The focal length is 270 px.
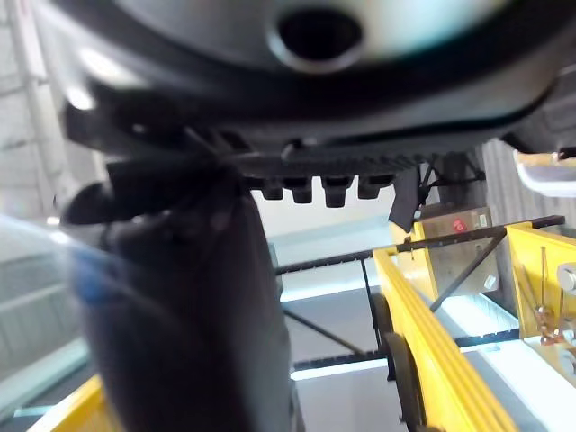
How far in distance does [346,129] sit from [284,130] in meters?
0.013

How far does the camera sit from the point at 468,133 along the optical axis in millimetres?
61

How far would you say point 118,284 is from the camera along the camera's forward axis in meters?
0.045

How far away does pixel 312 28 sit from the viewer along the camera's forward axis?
0.043m

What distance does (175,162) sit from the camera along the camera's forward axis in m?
0.056

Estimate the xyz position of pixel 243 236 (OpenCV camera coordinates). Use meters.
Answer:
(-0.011, 0.003, 0.060)

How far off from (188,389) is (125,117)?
55mm

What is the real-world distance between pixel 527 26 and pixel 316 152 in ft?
0.141

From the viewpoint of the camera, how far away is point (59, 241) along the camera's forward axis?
0.143 feet

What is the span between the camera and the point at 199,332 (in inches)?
2.05

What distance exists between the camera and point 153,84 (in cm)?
4.9

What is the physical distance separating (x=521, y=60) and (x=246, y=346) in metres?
0.078

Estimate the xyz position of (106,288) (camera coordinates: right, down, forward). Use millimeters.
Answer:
(-31, 11, 45)

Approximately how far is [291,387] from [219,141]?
7.3cm

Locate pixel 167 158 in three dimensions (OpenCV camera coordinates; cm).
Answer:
(-2.6, -1.3, 5.6)

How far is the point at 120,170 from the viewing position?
0.169ft

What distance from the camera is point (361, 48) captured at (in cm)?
4.6
